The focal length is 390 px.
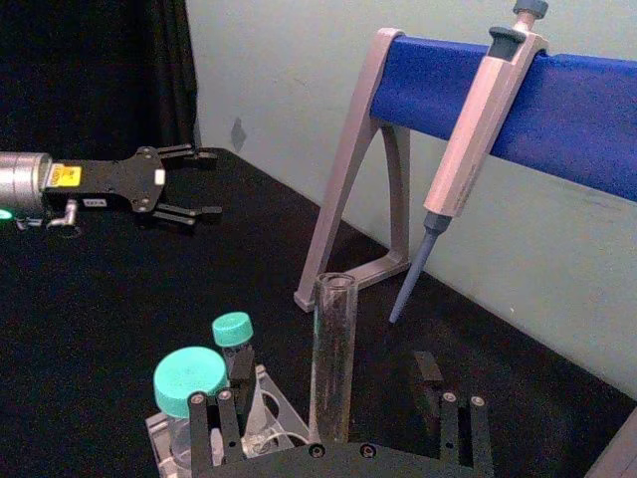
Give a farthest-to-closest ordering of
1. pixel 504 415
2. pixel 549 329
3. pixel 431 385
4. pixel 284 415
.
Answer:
1. pixel 549 329
2. pixel 504 415
3. pixel 284 415
4. pixel 431 385

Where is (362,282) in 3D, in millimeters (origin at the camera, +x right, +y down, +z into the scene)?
(54, 50, 455)

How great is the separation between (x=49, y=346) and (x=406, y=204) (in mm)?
387

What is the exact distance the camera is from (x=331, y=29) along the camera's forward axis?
52.4cm

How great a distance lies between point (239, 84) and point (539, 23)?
55.6 centimetres

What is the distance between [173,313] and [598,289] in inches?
16.02

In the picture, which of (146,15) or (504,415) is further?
(146,15)

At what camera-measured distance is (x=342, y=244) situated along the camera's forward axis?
1.786ft

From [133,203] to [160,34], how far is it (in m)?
0.65

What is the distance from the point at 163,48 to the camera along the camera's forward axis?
2.748ft

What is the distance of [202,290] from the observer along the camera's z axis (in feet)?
1.45

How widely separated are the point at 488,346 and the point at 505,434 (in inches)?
3.79

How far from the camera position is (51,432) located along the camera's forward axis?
28.7cm

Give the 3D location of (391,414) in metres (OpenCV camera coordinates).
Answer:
(0.062, 0.144, 0.320)

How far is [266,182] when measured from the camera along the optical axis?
0.72m

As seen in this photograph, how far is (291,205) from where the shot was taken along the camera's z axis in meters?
0.64

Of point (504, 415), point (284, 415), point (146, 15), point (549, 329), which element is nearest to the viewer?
point (284, 415)

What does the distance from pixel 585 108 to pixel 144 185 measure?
0.34m

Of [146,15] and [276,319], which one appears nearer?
[276,319]

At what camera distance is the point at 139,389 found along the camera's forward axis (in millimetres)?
325

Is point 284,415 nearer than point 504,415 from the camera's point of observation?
Yes

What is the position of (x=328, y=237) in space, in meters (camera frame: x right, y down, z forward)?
(0.013, -0.002, 0.391)

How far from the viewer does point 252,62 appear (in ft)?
2.29
